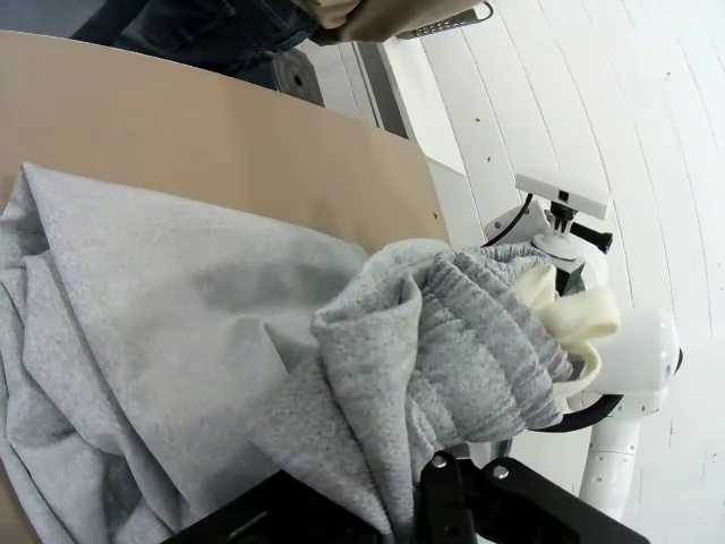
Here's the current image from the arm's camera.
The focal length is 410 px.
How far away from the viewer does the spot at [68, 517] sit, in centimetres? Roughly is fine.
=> It's 10cm away.
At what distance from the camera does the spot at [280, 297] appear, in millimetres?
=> Roughly 261mm.
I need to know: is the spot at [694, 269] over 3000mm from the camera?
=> no
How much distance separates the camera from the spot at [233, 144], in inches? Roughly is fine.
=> 10in or so.
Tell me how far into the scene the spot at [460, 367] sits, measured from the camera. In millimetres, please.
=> Maybe 106mm.
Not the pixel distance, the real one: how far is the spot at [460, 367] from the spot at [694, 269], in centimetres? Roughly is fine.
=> approx 196cm
